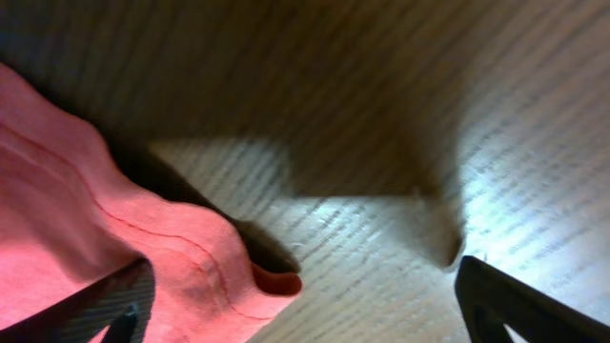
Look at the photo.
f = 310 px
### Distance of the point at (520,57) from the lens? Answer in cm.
6.5

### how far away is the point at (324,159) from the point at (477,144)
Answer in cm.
3.8

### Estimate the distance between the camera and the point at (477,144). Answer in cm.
7.6

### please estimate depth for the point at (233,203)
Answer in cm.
8.4

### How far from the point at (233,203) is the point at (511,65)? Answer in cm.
7.3

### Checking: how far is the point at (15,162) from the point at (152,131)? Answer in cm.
3.5

